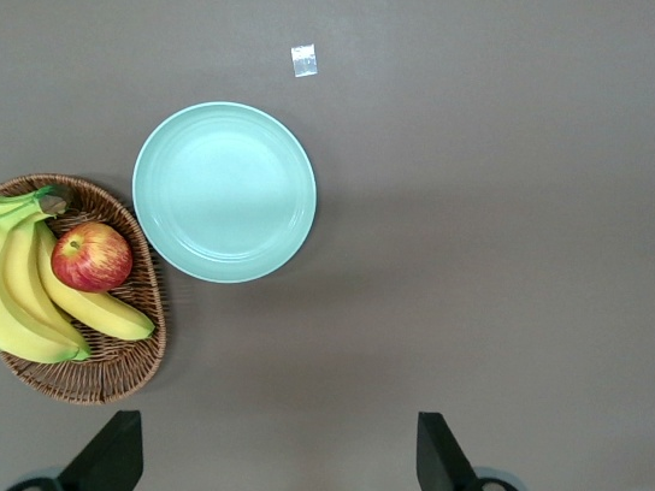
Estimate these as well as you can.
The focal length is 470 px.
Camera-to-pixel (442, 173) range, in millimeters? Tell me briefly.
529mm.

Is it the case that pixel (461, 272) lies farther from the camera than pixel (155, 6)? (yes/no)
Yes

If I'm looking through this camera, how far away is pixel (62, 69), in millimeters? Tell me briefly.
The camera is 482mm from pixel (62, 69).

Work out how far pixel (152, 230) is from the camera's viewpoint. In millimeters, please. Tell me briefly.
512mm or so.

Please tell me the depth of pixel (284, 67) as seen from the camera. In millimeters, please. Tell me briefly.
The camera is 491mm from pixel (284, 67).

